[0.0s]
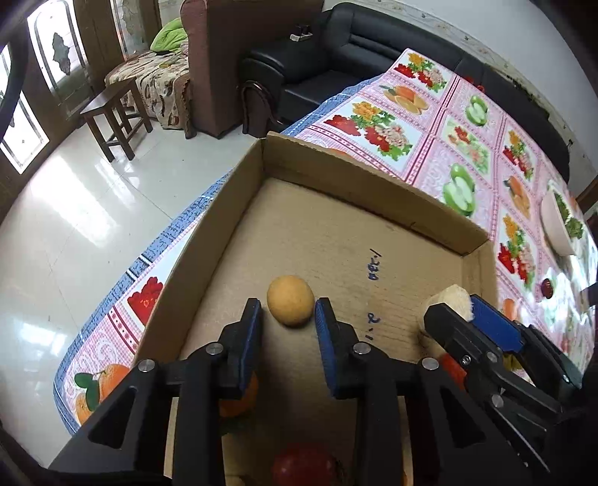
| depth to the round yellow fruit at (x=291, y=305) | 11.4 cm |
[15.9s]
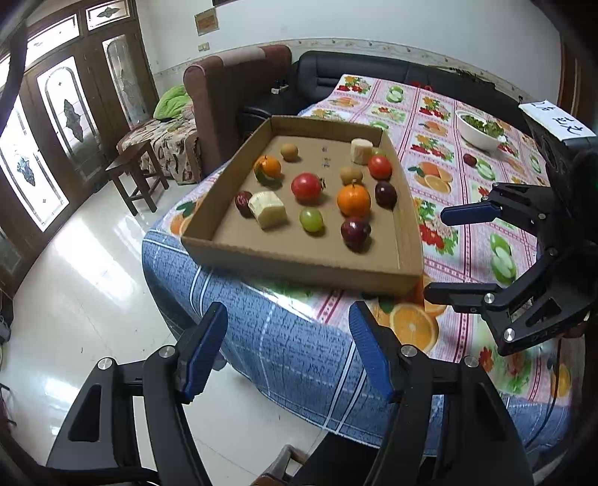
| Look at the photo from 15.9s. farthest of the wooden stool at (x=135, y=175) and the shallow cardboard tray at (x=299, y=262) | the wooden stool |
